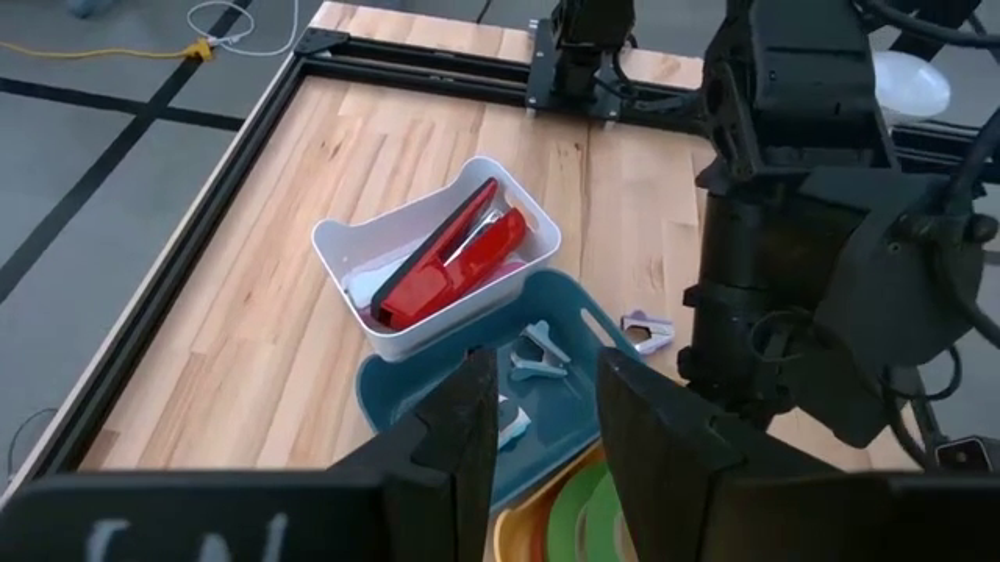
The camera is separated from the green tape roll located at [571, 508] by 13.8in.
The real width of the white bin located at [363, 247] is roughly 7.9in.
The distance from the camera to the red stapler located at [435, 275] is 17.0in.
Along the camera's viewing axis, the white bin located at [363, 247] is 19.2in out.
